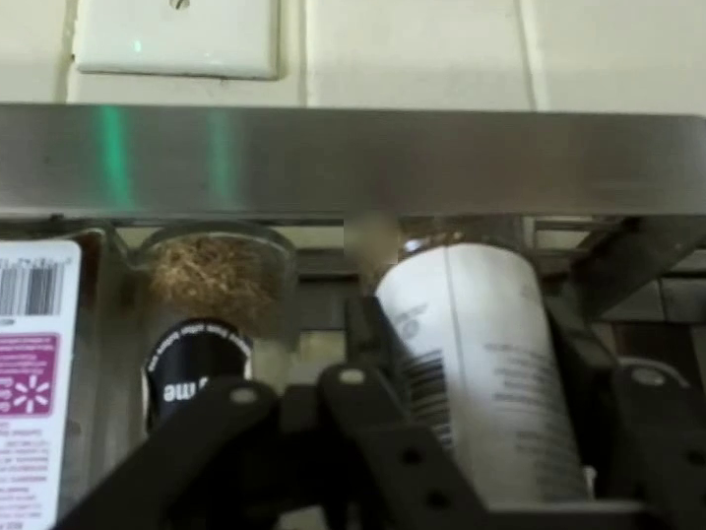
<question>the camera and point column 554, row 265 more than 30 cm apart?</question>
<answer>No.</answer>
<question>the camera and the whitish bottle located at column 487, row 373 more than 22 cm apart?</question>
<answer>No.</answer>
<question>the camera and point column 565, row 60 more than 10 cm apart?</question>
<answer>Yes.</answer>
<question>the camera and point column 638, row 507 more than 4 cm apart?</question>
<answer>Yes.</answer>
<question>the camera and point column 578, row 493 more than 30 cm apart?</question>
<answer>No.</answer>
